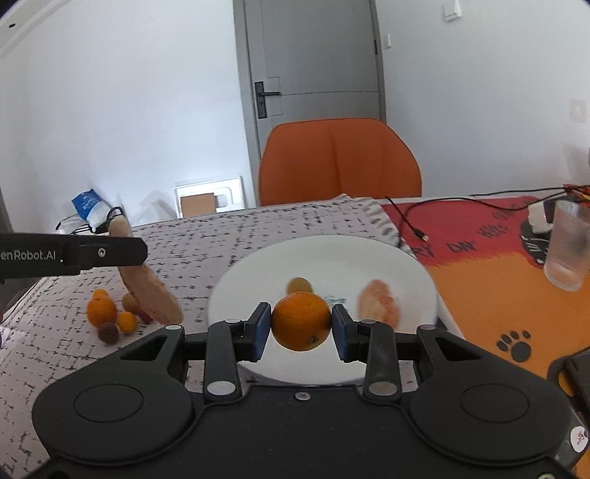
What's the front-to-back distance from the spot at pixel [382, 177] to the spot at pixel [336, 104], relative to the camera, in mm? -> roughly 769 mm
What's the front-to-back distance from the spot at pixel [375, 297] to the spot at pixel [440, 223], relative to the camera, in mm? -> roughly 190 mm
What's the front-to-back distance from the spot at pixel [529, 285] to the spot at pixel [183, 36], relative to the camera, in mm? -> roughly 992 mm
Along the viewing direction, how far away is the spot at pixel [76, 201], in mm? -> roughly 1435 mm
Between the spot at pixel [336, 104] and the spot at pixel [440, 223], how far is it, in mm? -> roughly 1393 mm
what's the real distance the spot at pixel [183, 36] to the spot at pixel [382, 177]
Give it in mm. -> roughly 1565 mm
